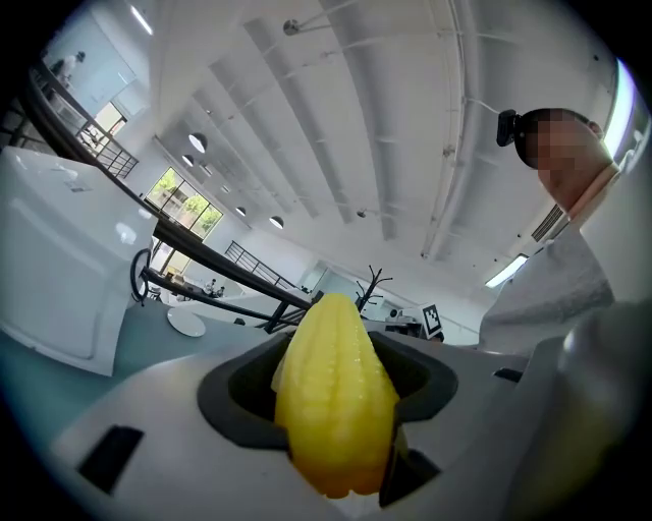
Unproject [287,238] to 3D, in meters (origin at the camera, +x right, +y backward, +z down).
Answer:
(-1.534, -5.821, -0.813)

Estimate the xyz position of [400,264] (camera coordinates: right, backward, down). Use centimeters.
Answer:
(202.7, -402.1, 12.5)

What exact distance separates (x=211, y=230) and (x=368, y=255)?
6.685 meters

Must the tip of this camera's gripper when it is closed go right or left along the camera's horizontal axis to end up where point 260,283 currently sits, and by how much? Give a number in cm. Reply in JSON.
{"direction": "left", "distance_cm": 39.9}

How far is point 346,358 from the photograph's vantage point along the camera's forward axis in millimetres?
86

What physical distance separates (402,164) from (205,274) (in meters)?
7.966

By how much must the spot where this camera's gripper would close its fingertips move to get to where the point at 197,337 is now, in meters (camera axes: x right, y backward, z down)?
(-0.457, -0.294, 0.216)

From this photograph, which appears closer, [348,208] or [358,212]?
[358,212]

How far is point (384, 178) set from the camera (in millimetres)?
2738

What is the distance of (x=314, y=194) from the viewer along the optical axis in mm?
4619

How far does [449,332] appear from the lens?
2801 mm

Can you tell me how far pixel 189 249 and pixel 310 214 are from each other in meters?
5.183

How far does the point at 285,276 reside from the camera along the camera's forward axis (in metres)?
5.273

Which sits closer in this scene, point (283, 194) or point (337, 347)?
point (337, 347)

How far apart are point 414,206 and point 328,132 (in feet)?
7.463

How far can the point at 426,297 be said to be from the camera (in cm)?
340.7

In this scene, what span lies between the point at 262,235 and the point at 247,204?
158.9 cm

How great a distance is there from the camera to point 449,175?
1637mm

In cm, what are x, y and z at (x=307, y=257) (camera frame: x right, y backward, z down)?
(-70.6, -531.3, -5.6)

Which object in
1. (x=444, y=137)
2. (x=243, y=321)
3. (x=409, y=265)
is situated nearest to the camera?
(x=444, y=137)

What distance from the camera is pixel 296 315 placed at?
3.914 meters

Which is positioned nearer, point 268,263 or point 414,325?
point 414,325

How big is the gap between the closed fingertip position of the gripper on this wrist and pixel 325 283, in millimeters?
5627

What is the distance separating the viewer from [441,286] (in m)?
3.343

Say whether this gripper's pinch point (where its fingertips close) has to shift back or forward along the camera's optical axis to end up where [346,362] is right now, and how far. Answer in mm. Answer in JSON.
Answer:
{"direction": "back", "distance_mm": 27}

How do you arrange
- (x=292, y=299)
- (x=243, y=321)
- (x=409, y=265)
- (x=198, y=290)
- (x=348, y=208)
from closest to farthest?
(x=292, y=299) → (x=243, y=321) → (x=409, y=265) → (x=348, y=208) → (x=198, y=290)

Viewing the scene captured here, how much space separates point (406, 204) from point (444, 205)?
951 mm
